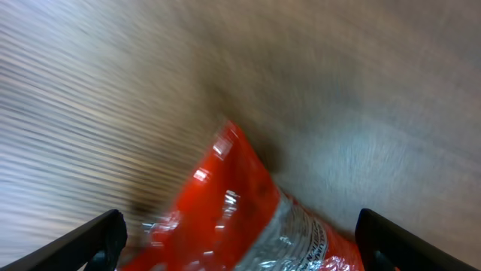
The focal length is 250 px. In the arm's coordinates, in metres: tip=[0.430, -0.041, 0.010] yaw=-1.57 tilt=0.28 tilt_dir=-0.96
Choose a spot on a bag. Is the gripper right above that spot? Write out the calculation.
Bag: at (236, 226)
Spot straight below the gripper: (235, 213)
Error right in the image ~ 0.000 m
Error up in the image ~ -0.005 m
Image right, in the arm's axes = (cos(yaw), sin(yaw)) = (cos(-1.57), sin(-1.57)) = (0.001, -1.000)
Image up, in the arm's axes = (-sin(yaw), cos(yaw)) = (1.000, 0.001)
Move = error right * image right + error up * image up = 0.000 * (0.001, -1.000) + (-0.005) * (1.000, 0.001) = (-0.005, 0.000) m
New position = tip + move = (0.430, -0.041) + (-0.005, 0.000) = (0.425, -0.041) m
Length of the move = sqrt((-0.005)**2 + 0.000**2) = 0.005 m
Lined up (within 0.02 m)? 0.005 < 0.02, so yes
